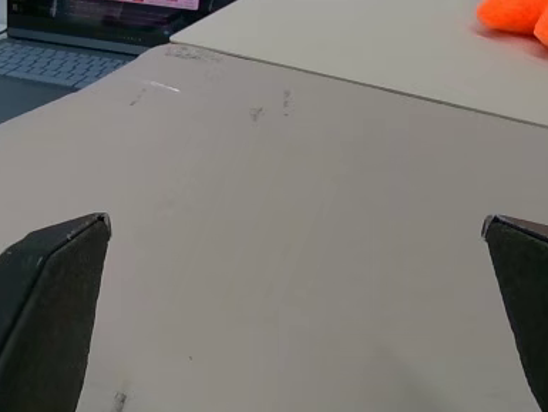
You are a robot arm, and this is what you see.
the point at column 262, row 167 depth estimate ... 23.2 cm.
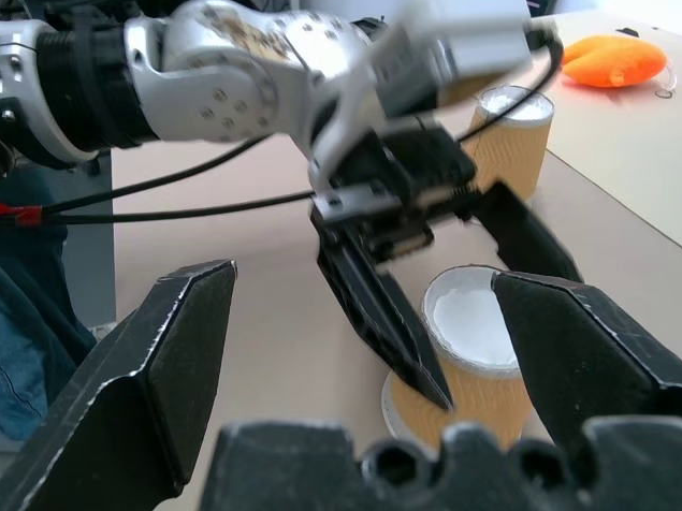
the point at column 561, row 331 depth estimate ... 7.8 cm.
